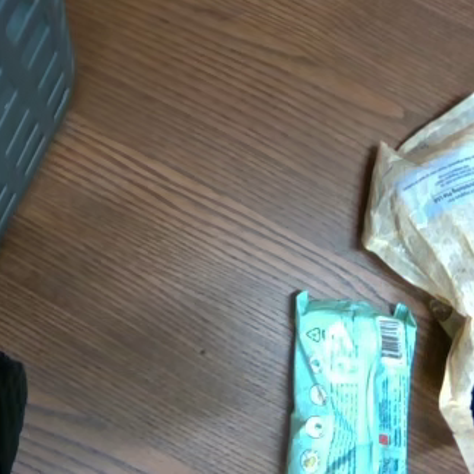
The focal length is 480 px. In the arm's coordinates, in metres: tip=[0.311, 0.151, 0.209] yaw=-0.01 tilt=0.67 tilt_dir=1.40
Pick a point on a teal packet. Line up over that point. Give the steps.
Teal packet: at (353, 356)
Going straight down, the gripper lands at: (200, 331)
Gap right in the picture: about 0.094 m
Gap up in the picture: about -0.014 m
Picture right, in the arm's axes = (cos(yaw), sin(yaw)) = (cos(-0.01), sin(-0.01)) = (1.000, -0.010)
Picture up, in the arm's axes = (-sin(yaw), cos(yaw)) = (0.010, 1.000)
Move = gap right * picture right + gap up * picture up = 0.094 * (1.000, -0.010) + (-0.014) * (0.010, 1.000) = (0.094, -0.015) m
Goal = tip + move = (0.311, 0.151) + (0.094, -0.015) = (0.405, 0.136) m
Distance to move = sqrt(0.094^2 + (-0.015)^2) = 0.095 m
Lined up already (within 0.02 m)? 0.095 >= 0.02, so no
